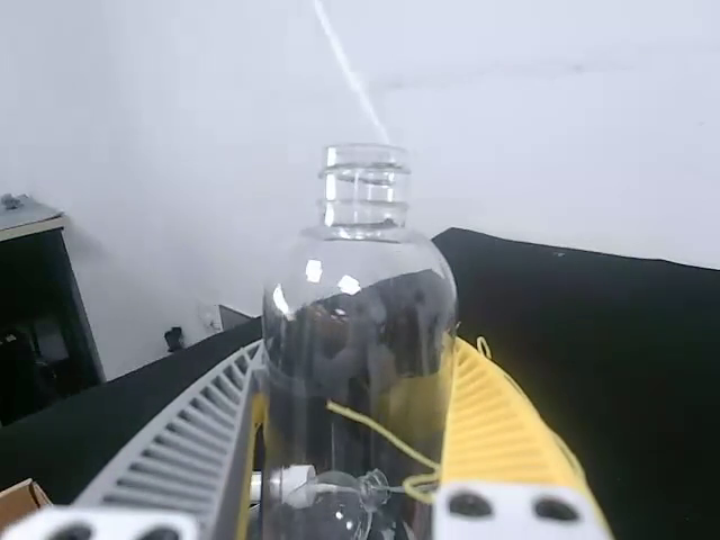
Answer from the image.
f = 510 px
Operator: How much more depth does point (302, 46) have than point (654, 507), in centimeters?
Robot: 56.4
Operator: Depth estimate for point (503, 50), please. Measure in centimeters.
Robot: 59.8
Operator: distance camera point (493, 71)
Measure in centimeters.
Robot: 61.5
